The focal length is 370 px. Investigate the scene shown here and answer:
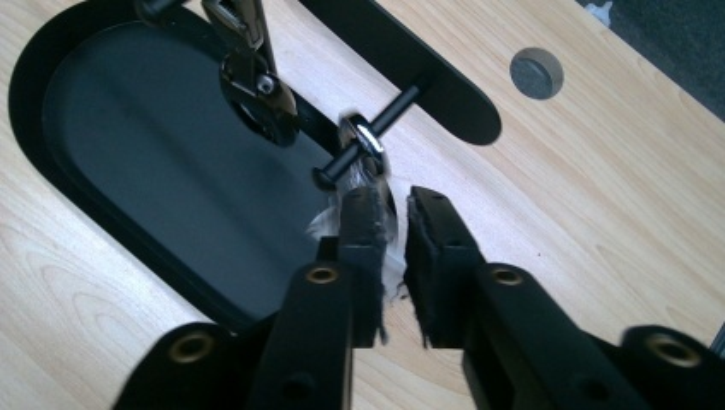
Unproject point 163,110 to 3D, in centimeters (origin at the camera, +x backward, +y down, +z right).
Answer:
(-28.2, -7.2, -15.1)

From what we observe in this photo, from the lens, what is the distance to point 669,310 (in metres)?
0.30

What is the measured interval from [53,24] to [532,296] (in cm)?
33.9

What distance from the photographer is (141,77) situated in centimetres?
28.3

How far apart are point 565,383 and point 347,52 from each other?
0.30 metres

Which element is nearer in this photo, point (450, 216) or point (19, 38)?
point (450, 216)

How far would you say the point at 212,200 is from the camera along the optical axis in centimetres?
27.6

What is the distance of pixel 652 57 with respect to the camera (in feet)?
3.67

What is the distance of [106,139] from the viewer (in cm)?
27.5

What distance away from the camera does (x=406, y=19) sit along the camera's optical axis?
1.044 ft

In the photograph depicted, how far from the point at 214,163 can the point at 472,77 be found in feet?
0.73

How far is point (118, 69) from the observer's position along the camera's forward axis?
0.928 ft

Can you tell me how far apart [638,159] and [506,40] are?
15.5 centimetres

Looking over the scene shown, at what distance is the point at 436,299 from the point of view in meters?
0.08

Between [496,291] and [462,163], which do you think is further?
[462,163]

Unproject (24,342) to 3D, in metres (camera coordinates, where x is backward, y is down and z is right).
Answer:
(-0.252, 0.094, -0.229)

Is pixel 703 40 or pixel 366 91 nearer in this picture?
pixel 366 91
